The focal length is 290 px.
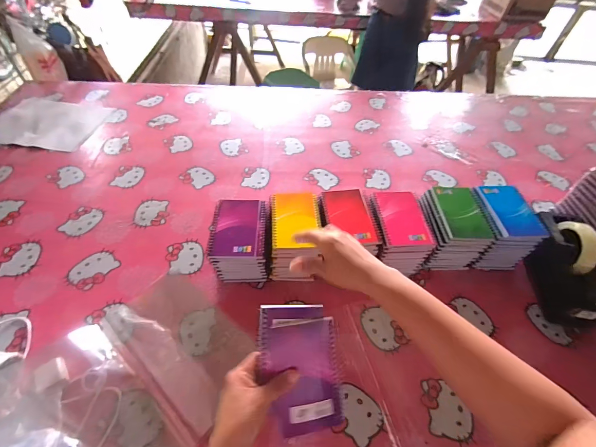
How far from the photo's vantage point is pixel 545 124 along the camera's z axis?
3.187 feet

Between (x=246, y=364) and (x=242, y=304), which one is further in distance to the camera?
(x=242, y=304)

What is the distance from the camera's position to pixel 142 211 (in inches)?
25.84

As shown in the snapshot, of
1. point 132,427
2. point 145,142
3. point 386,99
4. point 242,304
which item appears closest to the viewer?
point 132,427

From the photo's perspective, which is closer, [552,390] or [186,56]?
[552,390]

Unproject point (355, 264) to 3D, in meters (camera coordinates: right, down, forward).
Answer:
(0.072, 0.051, 0.361)

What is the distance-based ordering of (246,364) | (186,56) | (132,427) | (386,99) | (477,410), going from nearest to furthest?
(477,410) < (246,364) < (132,427) < (386,99) < (186,56)

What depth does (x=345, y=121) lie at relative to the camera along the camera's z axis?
3.063 feet

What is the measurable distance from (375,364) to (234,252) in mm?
299

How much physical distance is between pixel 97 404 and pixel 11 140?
78.3 cm

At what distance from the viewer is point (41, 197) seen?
2.212 ft

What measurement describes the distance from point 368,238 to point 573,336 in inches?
16.31

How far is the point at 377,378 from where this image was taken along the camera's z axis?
0.464 m

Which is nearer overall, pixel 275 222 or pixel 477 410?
pixel 477 410

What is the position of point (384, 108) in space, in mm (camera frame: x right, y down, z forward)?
(297, -396, 1001)

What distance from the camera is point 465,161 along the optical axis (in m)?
0.833

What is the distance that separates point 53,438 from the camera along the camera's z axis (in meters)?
0.372

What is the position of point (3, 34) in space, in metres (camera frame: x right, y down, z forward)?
(-0.934, -0.601, 0.921)

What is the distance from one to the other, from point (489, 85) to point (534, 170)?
1.564 m

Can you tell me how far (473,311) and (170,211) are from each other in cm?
65.8

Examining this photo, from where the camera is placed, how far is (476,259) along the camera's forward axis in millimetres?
572

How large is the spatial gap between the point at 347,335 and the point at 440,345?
8.44 inches

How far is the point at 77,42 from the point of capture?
1182 mm
